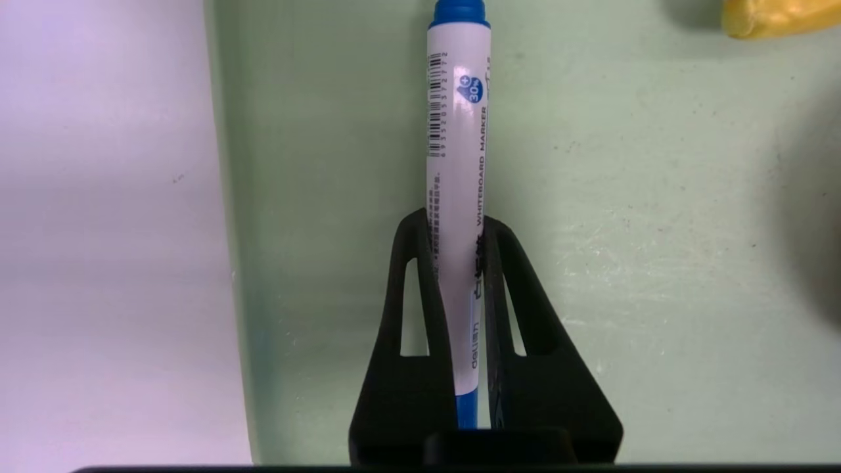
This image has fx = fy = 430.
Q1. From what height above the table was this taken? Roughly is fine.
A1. The camera is at 131 mm.

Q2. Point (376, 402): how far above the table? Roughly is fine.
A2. It's 64 mm up.

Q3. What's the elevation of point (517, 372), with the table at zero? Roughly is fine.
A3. Its height is 58 mm.

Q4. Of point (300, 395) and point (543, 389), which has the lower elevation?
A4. It's point (300, 395).

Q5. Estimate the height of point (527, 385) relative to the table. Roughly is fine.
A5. It's 61 mm up.

